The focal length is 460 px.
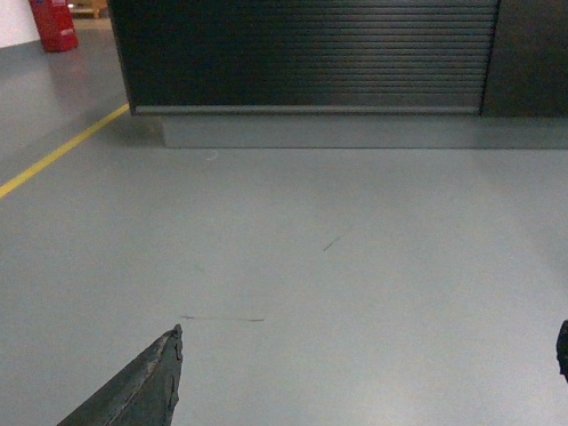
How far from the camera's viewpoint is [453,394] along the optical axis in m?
0.76

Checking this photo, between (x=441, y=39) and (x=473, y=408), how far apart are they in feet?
4.05

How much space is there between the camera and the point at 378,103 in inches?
64.98

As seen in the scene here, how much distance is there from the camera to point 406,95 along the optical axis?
1626 mm

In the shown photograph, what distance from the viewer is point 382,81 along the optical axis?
1.61 meters

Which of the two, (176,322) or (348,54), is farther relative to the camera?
(348,54)

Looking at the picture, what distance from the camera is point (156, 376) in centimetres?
8.8

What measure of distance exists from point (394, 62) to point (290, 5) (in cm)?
39.6

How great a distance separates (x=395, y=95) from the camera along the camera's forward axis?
5.351 ft

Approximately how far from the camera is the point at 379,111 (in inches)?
65.54

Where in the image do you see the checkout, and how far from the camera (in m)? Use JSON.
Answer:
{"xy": [315, 29], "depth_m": 1.572}

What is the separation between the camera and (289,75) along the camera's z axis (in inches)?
64.92

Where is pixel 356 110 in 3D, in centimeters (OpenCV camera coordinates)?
(26.5, -37.3, 167.0)

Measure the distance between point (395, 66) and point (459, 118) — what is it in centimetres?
32.8

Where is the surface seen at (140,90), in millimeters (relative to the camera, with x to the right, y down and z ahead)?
(-520, -447, 1752)

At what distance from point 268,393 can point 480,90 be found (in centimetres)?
131.0

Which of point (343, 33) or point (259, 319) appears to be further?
point (343, 33)

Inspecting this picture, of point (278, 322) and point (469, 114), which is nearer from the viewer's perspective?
point (278, 322)
